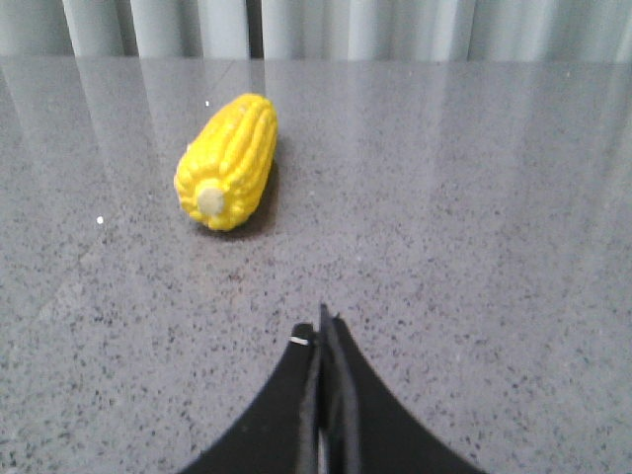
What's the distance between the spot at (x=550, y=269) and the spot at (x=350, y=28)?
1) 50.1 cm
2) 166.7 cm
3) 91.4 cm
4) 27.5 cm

1

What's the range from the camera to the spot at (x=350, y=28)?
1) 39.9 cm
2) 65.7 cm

2

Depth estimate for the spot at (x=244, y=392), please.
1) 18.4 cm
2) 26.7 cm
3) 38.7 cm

1

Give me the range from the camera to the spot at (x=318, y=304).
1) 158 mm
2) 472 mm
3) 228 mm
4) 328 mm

3

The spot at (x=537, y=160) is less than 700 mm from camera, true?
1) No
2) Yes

2

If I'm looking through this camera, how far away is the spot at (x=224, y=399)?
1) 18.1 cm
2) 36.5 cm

1

